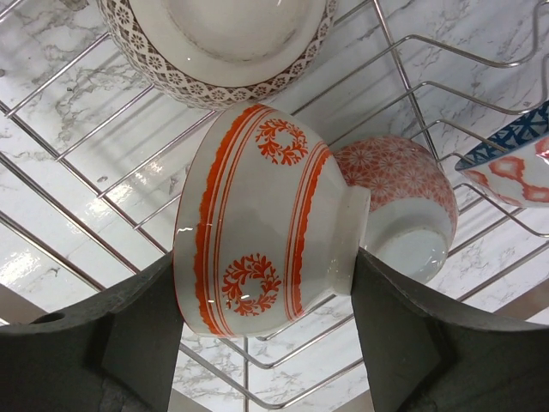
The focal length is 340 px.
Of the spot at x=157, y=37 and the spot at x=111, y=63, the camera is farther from the spot at x=111, y=63.
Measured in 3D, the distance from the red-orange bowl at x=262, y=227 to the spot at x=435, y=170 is 5.6 in.
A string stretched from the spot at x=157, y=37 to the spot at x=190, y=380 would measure 12.4 in.
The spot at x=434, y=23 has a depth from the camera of 8.6 in.
